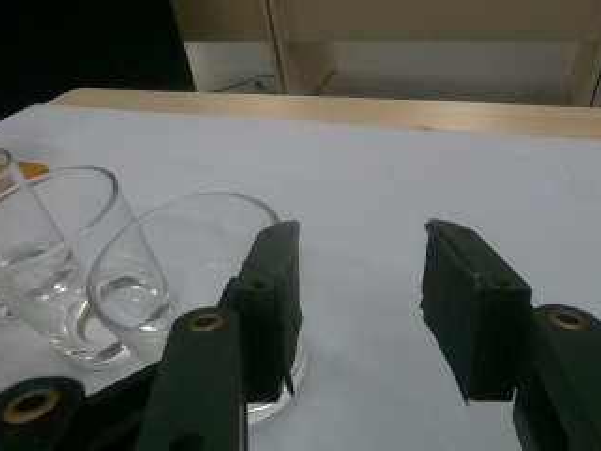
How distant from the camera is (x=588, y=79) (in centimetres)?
137.9

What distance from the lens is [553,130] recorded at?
0.359m

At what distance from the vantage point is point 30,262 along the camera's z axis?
173mm

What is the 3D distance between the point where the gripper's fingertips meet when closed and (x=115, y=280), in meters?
0.103

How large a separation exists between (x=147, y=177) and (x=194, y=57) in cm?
266.5

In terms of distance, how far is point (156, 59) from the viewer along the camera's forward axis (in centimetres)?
144.3

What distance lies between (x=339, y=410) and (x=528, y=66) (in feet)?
7.516

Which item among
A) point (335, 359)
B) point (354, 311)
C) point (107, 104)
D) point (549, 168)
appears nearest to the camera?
point (335, 359)

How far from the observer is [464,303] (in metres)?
0.076

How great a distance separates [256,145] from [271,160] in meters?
0.035

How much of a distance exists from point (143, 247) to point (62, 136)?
1.217 ft

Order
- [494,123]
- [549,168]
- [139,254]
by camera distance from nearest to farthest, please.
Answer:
1. [139,254]
2. [549,168]
3. [494,123]

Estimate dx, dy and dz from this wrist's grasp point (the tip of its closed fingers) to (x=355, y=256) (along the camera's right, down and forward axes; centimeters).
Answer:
(1.9, 1.3, 14.4)

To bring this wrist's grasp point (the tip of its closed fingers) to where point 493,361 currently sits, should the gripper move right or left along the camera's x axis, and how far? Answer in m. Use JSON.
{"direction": "right", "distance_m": 0.019}

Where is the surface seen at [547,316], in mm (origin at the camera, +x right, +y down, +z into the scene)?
(41, 15, 65)

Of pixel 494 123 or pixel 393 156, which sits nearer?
pixel 393 156

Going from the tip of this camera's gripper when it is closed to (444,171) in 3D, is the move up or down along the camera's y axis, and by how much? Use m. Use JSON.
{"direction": "up", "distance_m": 0.048}

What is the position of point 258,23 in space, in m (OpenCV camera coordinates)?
(-0.172, -0.839, 1.705)

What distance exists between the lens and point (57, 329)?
0.204 meters

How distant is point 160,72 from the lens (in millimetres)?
1470

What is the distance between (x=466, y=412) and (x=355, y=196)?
16.8cm

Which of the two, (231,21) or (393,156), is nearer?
(393,156)

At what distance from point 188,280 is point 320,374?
78 mm

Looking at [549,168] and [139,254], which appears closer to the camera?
[139,254]

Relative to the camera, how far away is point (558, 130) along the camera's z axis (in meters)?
0.358

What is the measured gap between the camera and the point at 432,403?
0.180 metres

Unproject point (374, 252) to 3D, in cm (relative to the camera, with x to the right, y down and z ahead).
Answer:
(4.7, 1.7, 25.6)
